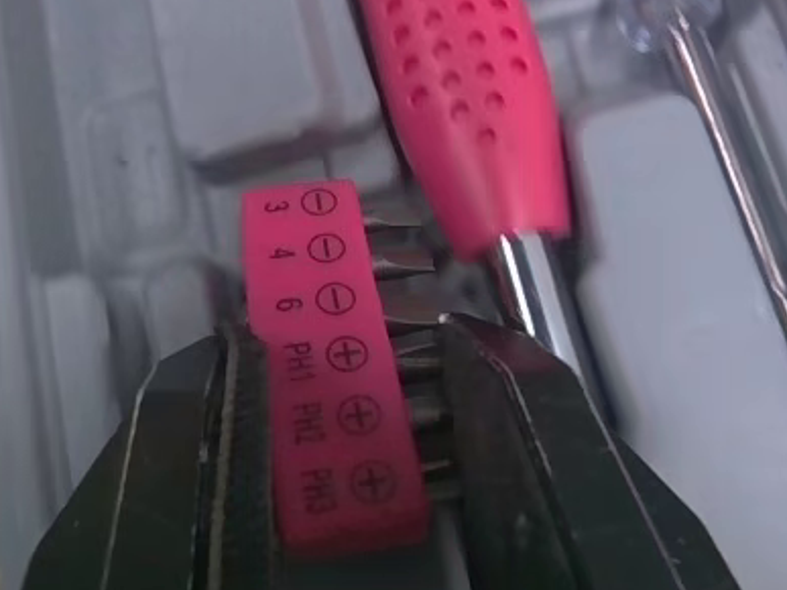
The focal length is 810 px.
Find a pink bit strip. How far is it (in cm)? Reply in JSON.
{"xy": [330, 361], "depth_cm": 9.4}
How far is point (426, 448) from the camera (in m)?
0.092
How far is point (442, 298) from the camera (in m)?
0.105
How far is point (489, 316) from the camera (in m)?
0.104
